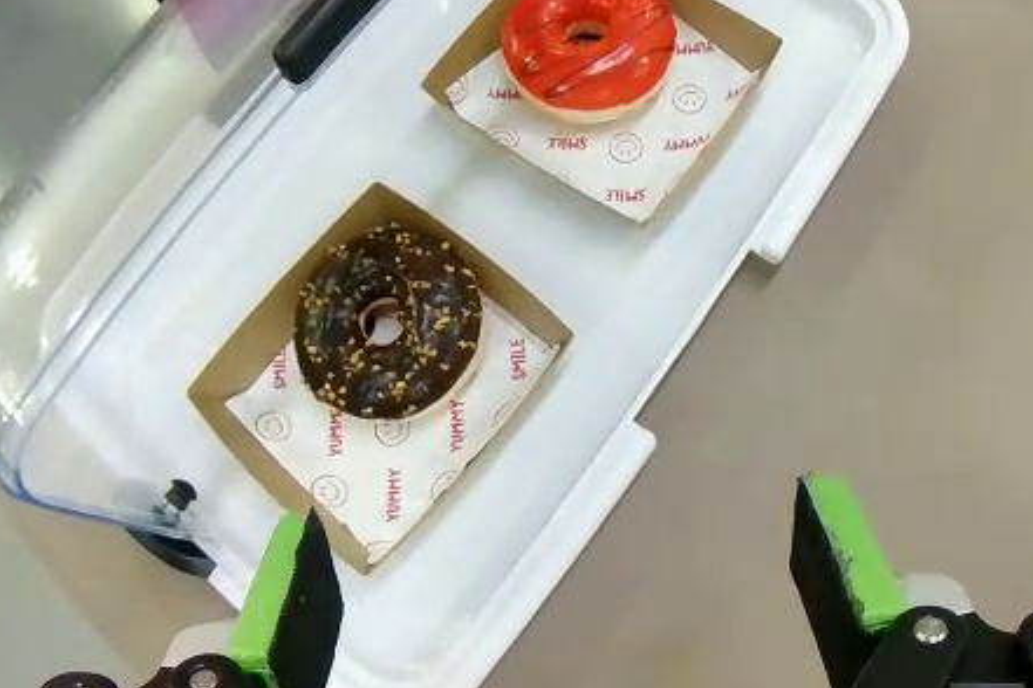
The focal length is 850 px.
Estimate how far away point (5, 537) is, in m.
0.436
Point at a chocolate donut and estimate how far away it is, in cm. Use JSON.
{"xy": [387, 307], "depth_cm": 39.8}
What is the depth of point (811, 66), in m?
0.437
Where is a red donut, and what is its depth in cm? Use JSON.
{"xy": [591, 33], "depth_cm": 43.7}
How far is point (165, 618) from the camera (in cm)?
37.9
